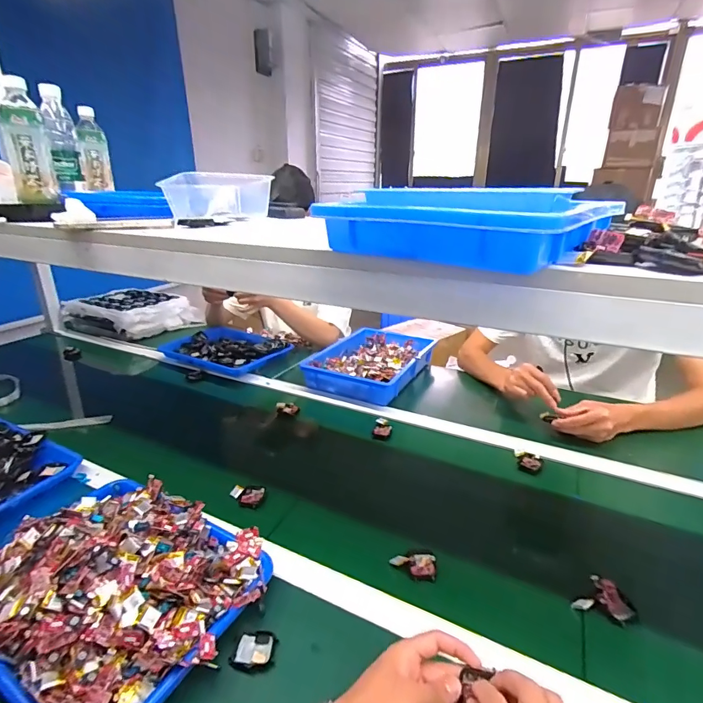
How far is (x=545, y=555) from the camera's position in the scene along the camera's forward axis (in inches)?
27.42

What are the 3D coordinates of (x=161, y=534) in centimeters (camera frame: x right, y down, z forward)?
(-23.6, 22.6, 53.0)

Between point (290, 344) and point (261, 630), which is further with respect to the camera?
point (290, 344)

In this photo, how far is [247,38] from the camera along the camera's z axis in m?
2.34

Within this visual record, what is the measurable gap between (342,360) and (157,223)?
61.3 cm

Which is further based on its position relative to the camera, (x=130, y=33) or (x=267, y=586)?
(x=130, y=33)

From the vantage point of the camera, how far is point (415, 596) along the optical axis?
1.778ft

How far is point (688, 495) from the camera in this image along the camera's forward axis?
68.6 cm

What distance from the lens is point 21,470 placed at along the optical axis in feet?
2.37

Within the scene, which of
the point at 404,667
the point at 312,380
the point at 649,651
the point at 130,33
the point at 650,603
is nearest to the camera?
the point at 404,667

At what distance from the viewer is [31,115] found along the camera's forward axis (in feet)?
2.18

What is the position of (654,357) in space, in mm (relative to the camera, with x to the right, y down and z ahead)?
(733, 14, 1028)

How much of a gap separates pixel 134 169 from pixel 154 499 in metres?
1.28

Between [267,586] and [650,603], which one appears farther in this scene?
[650,603]

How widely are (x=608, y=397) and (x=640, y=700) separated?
2.594ft

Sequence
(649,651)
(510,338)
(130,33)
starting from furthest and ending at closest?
(130,33) > (510,338) > (649,651)

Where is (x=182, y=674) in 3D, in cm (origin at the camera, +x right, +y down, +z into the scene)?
(-16.3, 31.1, 41.5)

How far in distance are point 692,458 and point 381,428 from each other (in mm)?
582

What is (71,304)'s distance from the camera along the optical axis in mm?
1419

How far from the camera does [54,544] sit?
498 mm

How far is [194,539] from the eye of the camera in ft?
1.75

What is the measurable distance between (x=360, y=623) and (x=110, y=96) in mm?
1519

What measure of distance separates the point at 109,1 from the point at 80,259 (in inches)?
44.24
